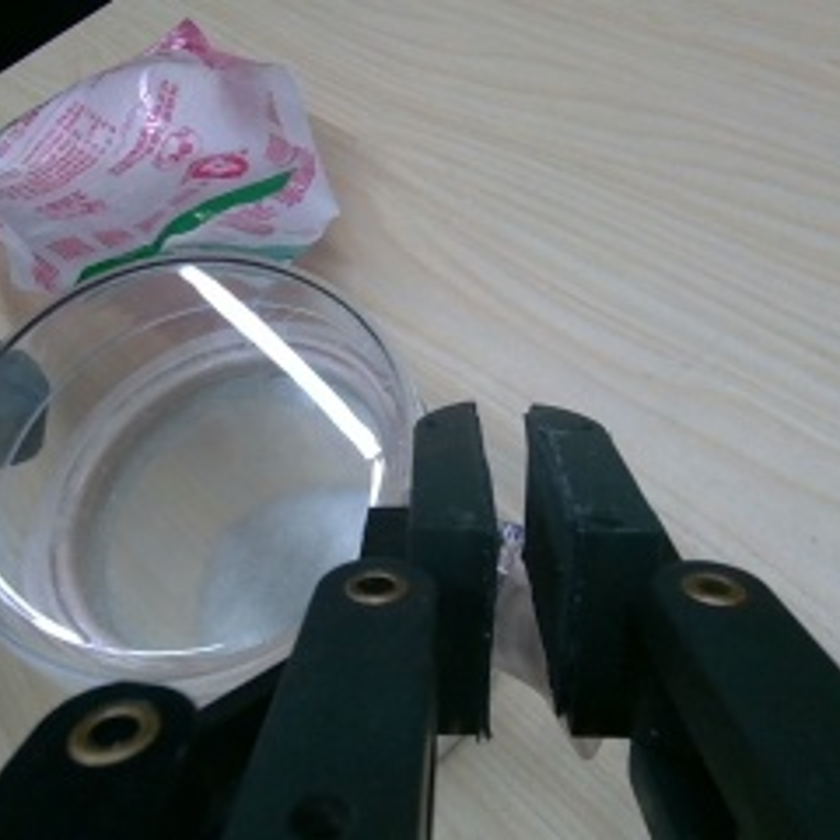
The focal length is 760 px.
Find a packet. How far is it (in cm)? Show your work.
Position in the image: (155, 162)
Edge pixels: (13, 272), (302, 101)
Apparent span = sqrt((302 - 13)^2 + (272 - 101)^2) = 336 px
Physical span ≈ 11.5 cm
Distance = focal length * physical span / apparent span = 760 * 11.5 / 336 = 26.0 cm
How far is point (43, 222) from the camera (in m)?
0.258
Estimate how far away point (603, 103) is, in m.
0.319
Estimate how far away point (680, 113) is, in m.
0.307
